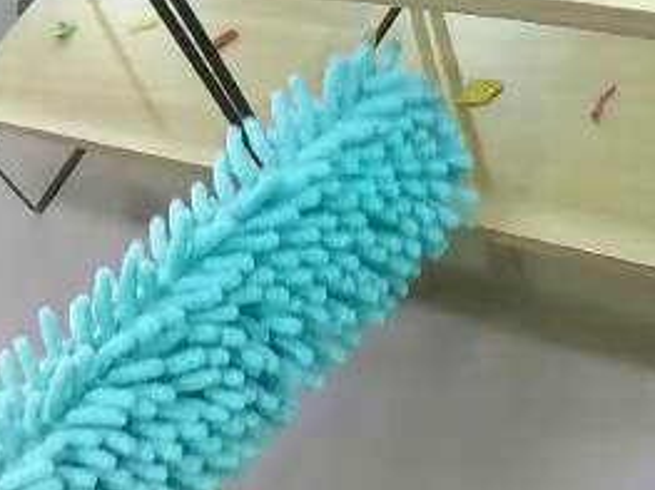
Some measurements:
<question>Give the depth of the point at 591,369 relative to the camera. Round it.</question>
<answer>Looks like 60 cm.</answer>
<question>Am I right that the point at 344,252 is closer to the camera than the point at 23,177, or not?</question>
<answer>yep</answer>
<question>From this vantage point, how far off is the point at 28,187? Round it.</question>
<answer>Depth: 94 cm.</answer>
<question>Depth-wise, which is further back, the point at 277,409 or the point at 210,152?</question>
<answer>The point at 210,152 is further.</answer>
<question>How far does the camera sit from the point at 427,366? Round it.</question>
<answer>The camera is 65 cm from the point at 427,366.</answer>
